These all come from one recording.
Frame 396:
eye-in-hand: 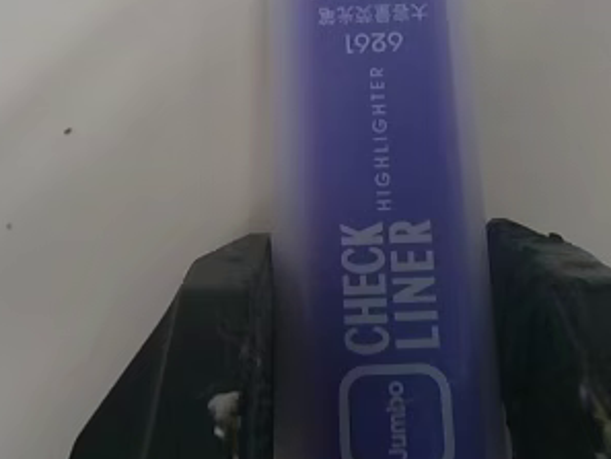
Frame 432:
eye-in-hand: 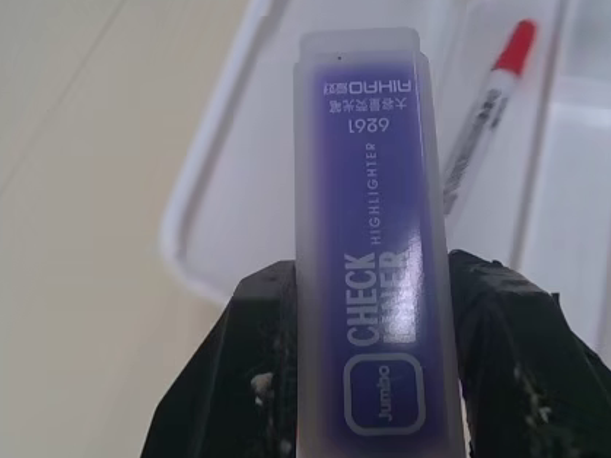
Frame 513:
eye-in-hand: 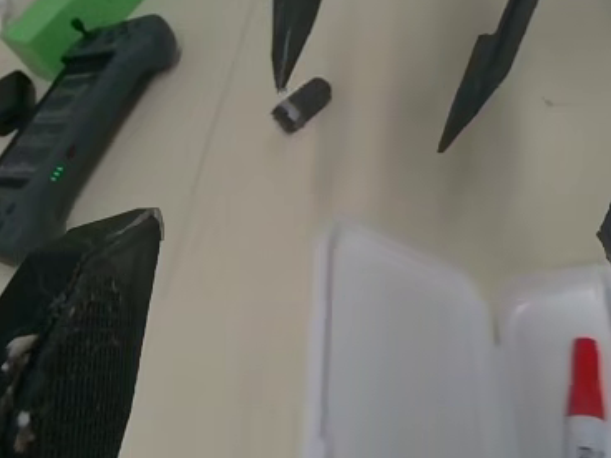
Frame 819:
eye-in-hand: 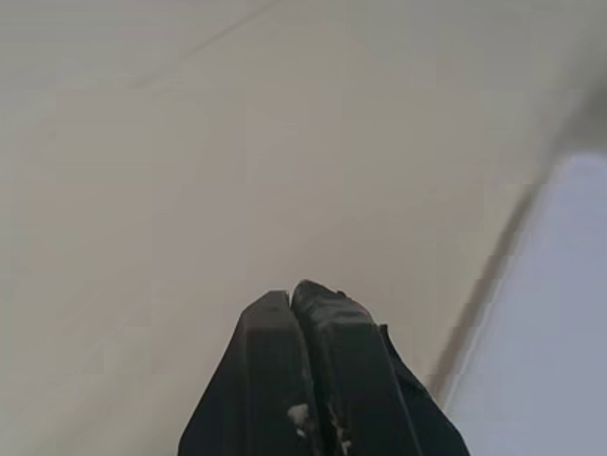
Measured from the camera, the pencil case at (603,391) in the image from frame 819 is 19.9 cm away.
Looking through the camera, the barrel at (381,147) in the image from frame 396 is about 9.3 cm away.
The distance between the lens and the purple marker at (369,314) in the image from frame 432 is 9.0 cm.
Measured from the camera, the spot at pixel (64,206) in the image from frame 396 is 11.3 cm away.
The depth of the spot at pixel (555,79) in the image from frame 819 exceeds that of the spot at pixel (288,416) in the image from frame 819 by 27.1 cm.
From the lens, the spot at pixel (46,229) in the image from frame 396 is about 11.2 cm away.
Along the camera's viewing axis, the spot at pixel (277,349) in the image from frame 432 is 7.4 cm out.
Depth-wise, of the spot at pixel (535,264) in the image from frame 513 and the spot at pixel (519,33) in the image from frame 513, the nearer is the spot at pixel (519,33) in the image from frame 513.
